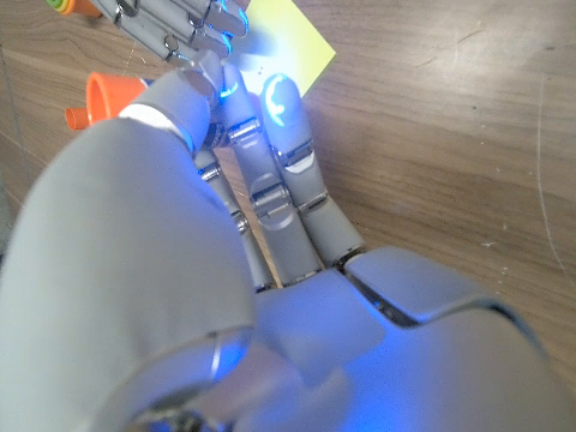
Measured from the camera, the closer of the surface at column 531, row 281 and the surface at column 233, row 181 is the surface at column 531, row 281.
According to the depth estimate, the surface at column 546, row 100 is 150 mm from the camera.
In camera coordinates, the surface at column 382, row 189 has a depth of 194 mm.
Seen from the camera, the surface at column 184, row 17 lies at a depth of 158 mm.
